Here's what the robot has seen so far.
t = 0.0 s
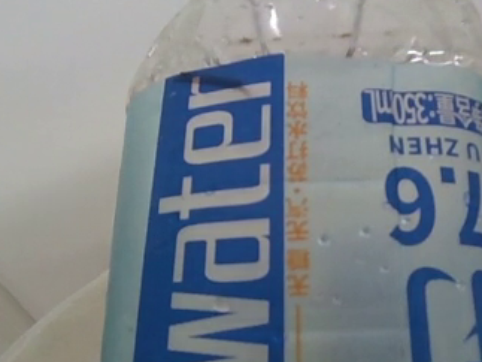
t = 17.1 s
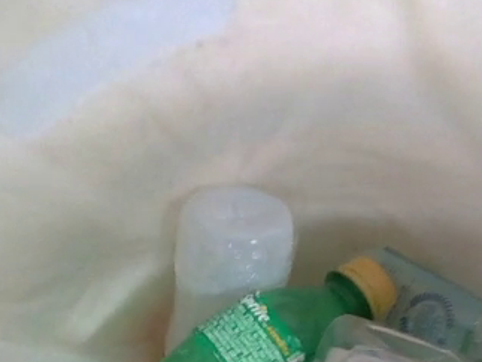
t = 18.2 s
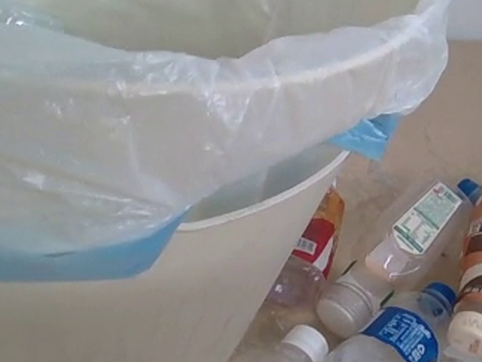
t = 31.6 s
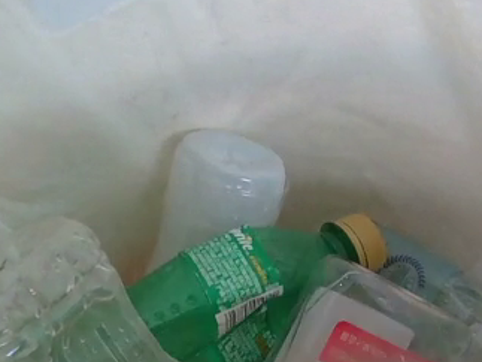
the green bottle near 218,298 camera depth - 22.6 cm
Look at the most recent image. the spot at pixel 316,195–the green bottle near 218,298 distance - 10.9 cm
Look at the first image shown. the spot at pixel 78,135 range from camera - 43.3 cm
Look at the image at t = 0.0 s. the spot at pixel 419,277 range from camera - 6.0 cm
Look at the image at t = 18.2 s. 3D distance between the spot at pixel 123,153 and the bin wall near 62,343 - 11.3 cm
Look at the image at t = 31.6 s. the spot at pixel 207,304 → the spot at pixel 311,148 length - 10.8 cm
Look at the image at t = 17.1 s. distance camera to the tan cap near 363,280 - 25.7 cm
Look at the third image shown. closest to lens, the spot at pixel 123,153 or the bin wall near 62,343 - the spot at pixel 123,153
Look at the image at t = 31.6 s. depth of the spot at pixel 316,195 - 31.5 cm
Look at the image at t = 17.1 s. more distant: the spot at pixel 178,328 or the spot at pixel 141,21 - the spot at pixel 178,328
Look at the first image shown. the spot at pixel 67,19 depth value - 38.9 cm
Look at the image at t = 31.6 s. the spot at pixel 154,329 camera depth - 22.7 cm
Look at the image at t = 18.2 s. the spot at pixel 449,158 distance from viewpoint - 62.1 cm
